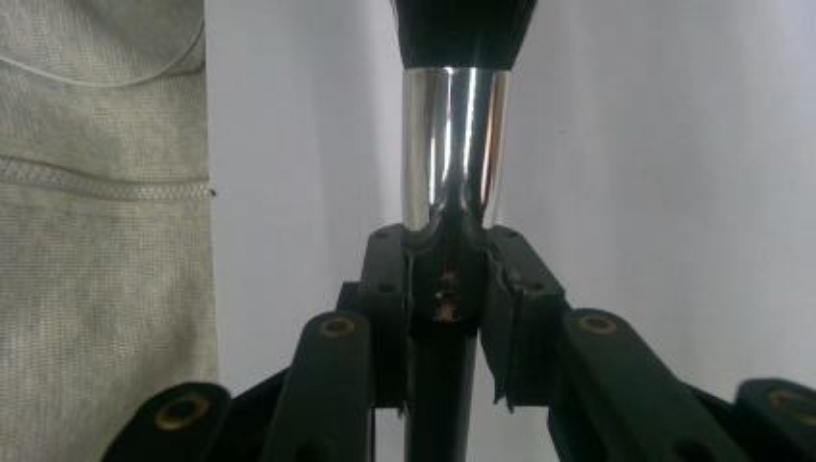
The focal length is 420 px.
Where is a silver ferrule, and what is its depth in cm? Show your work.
Position in the image: (451, 95)
Endpoints: (456, 68), (456, 214)
Apparent size = 214 - 68 = 146 px
True size: about 2.7 cm
Depth = focal length * true size / apparent size = 420 * 2.7 / 146 = 7.8 cm
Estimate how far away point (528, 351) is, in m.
0.074
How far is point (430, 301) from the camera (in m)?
0.087
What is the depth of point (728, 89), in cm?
15.7
